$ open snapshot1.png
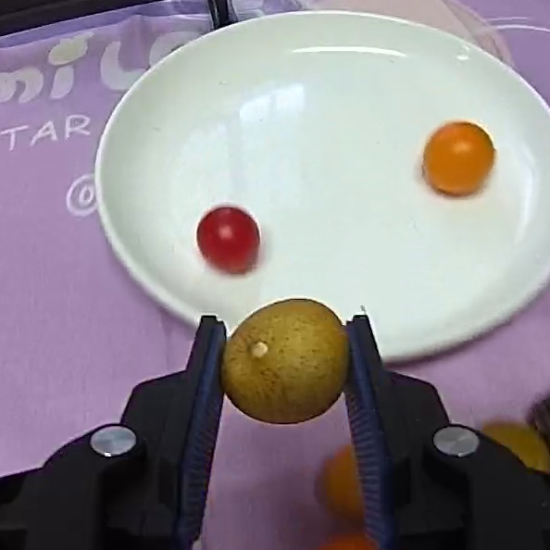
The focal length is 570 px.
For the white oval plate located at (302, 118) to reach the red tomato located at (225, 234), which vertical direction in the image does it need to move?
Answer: Down
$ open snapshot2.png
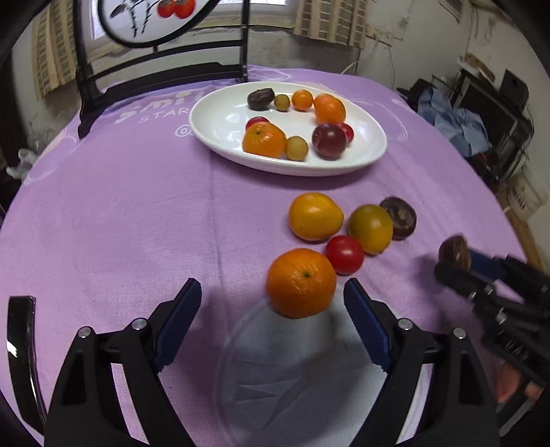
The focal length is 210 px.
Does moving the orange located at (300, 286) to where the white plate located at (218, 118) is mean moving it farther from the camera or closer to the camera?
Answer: Farther
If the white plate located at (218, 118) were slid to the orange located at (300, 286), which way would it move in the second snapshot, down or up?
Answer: Down
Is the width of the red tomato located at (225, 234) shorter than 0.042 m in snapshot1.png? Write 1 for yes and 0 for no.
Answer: 1
